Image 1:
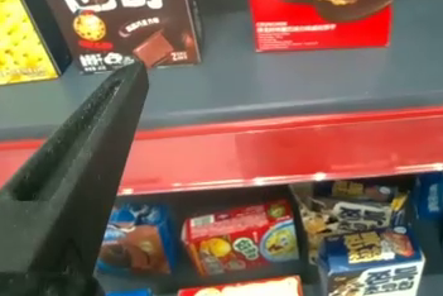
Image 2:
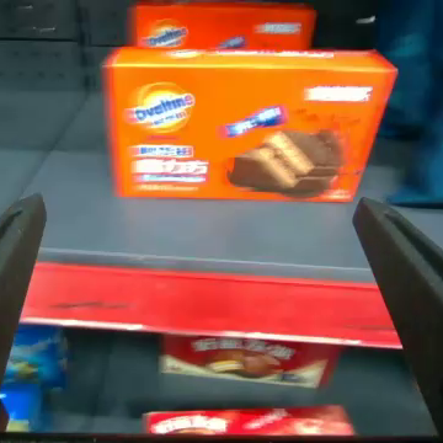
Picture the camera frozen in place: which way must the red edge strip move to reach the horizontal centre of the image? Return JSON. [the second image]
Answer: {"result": "right"}
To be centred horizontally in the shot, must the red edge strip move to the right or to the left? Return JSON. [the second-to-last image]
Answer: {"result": "left"}
